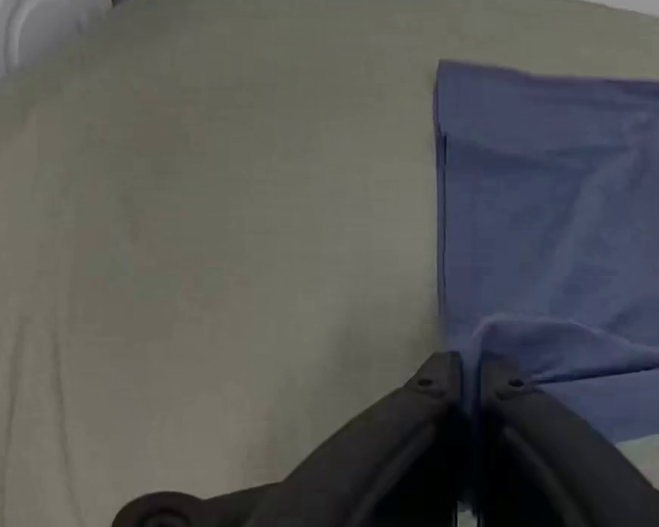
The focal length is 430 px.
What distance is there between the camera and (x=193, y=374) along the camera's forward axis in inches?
9.24

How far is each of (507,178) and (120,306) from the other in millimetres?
286

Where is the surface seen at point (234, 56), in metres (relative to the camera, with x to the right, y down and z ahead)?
(-0.139, -0.258, 0.518)

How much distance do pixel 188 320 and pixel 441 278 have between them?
0.509 feet

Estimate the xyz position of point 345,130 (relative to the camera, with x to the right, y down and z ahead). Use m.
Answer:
(0.012, -0.116, 0.369)

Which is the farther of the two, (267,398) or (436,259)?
(436,259)

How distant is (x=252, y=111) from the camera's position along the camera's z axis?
40.9 cm

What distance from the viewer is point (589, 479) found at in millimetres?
58

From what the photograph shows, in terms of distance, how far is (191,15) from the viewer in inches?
27.39

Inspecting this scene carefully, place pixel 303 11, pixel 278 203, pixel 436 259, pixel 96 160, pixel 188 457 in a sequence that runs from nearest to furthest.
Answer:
pixel 188 457 → pixel 436 259 → pixel 278 203 → pixel 96 160 → pixel 303 11

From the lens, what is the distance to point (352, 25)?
0.588 meters

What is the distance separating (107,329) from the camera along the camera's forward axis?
258 mm

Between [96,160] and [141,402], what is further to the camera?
[96,160]

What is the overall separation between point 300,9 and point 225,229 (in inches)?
21.84

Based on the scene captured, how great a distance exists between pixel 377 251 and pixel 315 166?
0.340ft

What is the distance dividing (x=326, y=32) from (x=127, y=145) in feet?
1.117

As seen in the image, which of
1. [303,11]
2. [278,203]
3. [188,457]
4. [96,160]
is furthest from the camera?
[303,11]

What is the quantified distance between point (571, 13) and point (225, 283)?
0.827 metres

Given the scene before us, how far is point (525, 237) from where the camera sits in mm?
257

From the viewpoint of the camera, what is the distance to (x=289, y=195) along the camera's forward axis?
1.042 ft

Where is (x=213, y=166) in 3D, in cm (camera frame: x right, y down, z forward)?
(-10.0, -7.6, 35.2)

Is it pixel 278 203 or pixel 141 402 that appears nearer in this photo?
pixel 141 402

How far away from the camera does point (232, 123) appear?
0.395 metres
